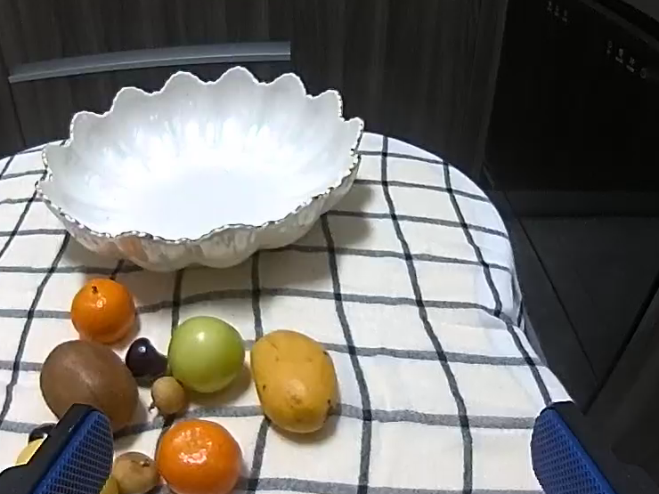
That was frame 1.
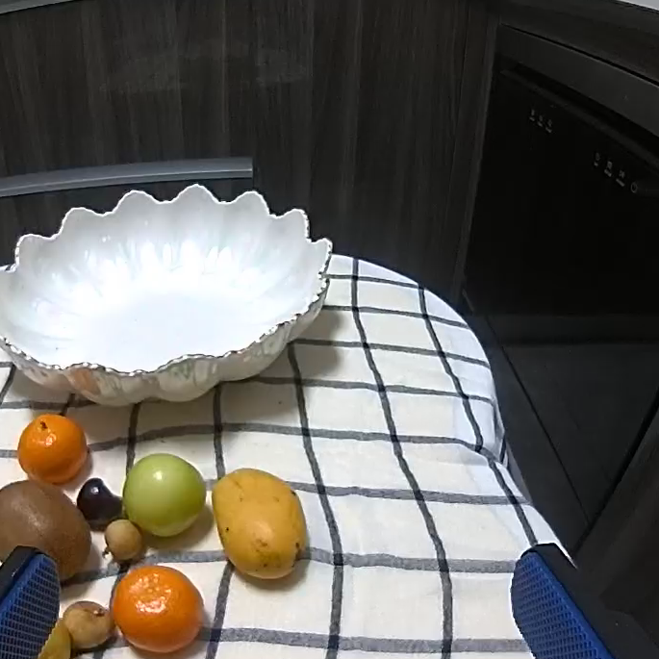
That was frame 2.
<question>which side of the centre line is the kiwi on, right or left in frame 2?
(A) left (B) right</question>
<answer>(A)</answer>
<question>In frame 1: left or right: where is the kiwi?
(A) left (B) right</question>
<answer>(A)</answer>
